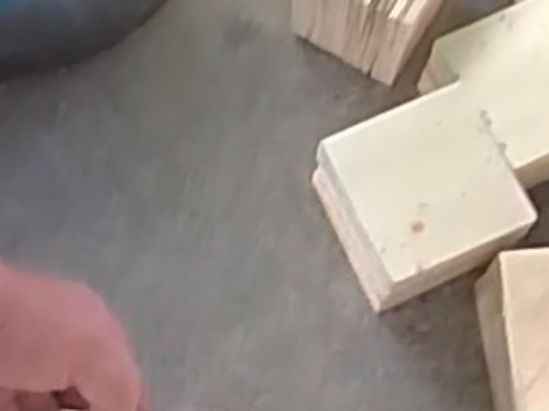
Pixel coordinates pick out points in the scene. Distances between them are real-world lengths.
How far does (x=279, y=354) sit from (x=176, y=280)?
0.079 metres

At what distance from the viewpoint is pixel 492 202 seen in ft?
2.025

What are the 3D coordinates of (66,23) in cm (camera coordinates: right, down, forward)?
(-13.1, -11.4, 65.8)

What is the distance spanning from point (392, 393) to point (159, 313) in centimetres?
15.1

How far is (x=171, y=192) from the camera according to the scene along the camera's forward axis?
686 mm

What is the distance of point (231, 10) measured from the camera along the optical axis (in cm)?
73.4

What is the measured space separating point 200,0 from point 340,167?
19.1 cm

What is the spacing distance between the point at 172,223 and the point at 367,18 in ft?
0.585

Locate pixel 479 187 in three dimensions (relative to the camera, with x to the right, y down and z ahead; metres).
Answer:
(0.117, -0.011, 0.620)

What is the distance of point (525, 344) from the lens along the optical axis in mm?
600

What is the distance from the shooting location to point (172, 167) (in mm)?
689

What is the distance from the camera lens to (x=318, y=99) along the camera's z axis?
71.4 cm

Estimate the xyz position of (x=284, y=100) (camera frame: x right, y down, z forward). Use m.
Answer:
(0.006, -0.070, 0.712)

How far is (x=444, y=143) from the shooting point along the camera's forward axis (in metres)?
0.628

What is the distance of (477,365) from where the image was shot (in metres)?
0.669

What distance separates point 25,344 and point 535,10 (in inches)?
14.68

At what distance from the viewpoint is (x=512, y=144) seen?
0.629 m

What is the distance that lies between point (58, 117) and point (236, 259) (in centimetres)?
15.1
